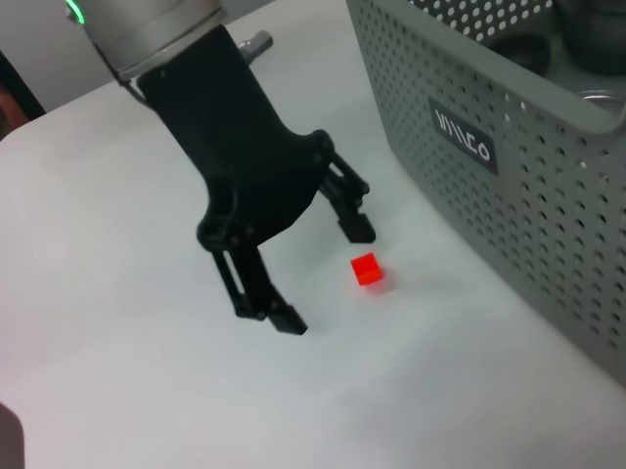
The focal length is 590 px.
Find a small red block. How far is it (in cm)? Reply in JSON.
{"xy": [367, 271], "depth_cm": 36.9}
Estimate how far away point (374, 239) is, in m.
0.373
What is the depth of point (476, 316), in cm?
34.0
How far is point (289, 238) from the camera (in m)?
0.431
